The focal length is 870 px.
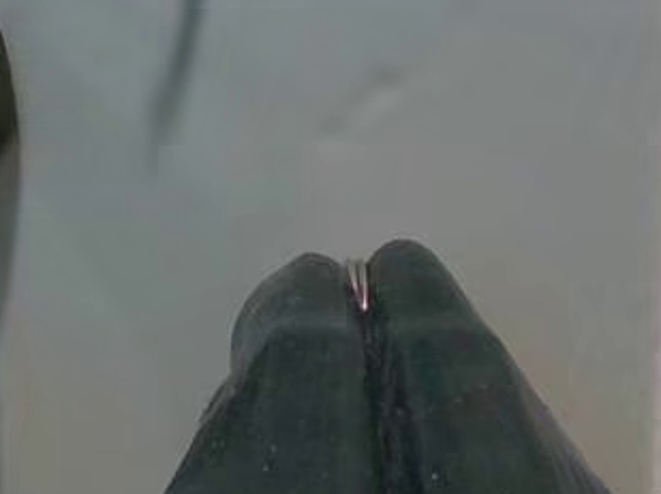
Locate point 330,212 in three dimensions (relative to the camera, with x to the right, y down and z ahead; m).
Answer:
(0.000, -0.005, 0.113)

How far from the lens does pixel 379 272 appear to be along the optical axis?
9.9 cm

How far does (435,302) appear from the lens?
88 mm

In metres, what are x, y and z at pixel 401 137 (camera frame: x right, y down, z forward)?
(0.008, -0.013, 0.105)

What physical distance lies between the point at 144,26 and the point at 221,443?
0.243 ft

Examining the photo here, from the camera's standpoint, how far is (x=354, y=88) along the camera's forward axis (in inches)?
4.20

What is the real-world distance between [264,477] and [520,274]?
5.0cm

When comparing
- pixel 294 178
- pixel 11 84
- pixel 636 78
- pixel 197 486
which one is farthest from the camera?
pixel 11 84

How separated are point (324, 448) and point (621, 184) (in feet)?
0.163

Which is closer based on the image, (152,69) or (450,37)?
(450,37)

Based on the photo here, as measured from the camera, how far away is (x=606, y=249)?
96 millimetres

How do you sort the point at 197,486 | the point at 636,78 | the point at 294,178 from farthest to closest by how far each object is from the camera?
the point at 294,178, the point at 636,78, the point at 197,486

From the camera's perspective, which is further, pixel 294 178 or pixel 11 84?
pixel 11 84

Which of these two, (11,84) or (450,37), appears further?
(11,84)

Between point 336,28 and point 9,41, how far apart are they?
0.060 m

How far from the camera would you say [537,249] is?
0.099 meters

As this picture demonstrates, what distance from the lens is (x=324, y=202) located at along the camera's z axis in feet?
0.369

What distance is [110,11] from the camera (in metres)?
0.123

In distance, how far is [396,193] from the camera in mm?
107

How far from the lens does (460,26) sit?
99 millimetres

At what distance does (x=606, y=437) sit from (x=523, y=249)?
2.5cm

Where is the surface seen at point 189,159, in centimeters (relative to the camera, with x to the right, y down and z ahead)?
(-2.0, -1.3, 12.1)
